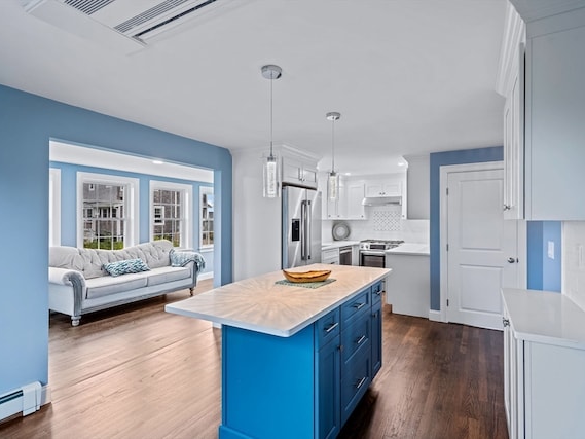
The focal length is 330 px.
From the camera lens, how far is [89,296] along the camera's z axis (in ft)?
14.9

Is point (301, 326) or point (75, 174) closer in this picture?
point (301, 326)

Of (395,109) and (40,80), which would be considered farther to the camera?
(395,109)

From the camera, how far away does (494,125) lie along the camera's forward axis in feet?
10.1

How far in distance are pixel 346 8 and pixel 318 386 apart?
70.9 inches

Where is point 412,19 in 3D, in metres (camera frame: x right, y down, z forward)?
(0.54, -0.90, 1.45)

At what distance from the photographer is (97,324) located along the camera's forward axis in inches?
175

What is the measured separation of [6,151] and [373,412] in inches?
122

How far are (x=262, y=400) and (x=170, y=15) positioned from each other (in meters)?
1.97

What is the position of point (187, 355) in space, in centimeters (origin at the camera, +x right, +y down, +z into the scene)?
(-105, 137, 337)

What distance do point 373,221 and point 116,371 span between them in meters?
5.27

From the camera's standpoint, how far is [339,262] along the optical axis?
6065 mm

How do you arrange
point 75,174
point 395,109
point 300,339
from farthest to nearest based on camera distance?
point 75,174, point 395,109, point 300,339

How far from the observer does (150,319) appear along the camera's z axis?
466 cm

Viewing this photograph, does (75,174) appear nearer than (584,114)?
No

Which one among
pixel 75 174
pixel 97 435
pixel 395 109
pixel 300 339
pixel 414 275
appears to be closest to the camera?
pixel 300 339

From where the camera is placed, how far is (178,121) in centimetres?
309

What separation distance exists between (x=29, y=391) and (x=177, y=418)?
1084mm

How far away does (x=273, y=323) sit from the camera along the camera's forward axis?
61.8 inches

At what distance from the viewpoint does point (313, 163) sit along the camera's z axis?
4691 mm

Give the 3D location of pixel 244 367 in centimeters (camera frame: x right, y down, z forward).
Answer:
(-28, 86, 194)

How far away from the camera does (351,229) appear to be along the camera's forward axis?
7.21 meters

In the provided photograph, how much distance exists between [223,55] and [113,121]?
1.67 meters
